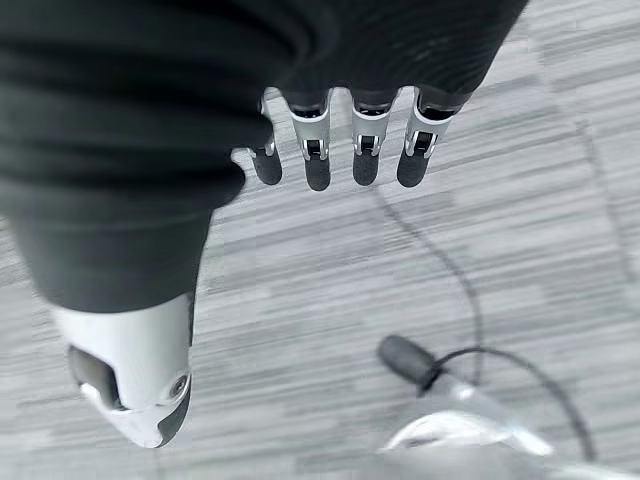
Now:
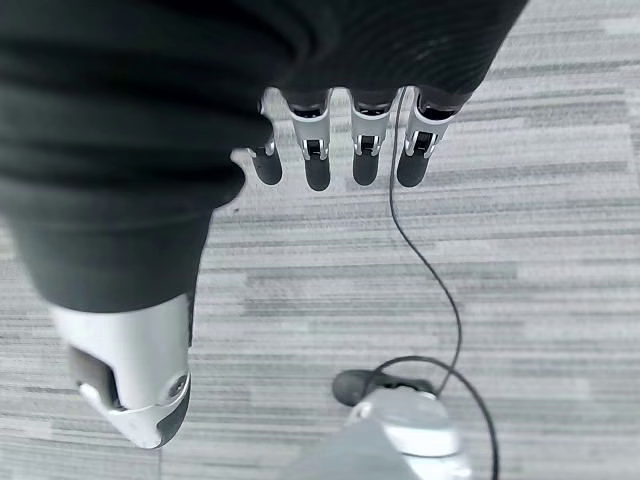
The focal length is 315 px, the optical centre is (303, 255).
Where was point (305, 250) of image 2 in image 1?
[232, 232]
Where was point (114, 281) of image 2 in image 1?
on the gripper
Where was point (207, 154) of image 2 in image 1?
on the gripper
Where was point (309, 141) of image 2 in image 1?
on the gripper
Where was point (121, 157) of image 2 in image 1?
on the gripper
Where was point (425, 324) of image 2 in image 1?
[361, 263]
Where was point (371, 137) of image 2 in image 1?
on the gripper
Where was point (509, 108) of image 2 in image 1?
hidden
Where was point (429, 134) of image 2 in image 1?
on the gripper
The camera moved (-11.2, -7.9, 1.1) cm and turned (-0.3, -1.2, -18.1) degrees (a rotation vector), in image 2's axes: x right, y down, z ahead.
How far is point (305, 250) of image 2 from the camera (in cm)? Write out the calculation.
Match in image 1: (232, 232)
Lens distortion: small
Corrected for the turn = (232, 232) rotated by (0.3, 1.2, 18.1) degrees = (250, 211)
Shift in x = 250 − 305 = -55 px
Pixels from centre = 250 − 303 = -53 px
Depth = (focal length × move right − pixels from centre × move ahead) ÷ shift = (315 × (-11.2) − (-53) × 1.1) ÷ (-55) = (-3528 − (-58.3)) ÷ (-55) = -3469.7 ÷ (-55) = 63.1 cm
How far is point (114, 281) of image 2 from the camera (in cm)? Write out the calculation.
Match in image 1: it moves with the camera, so can't triangulate
Depth by eye ≈ 5.6 cm
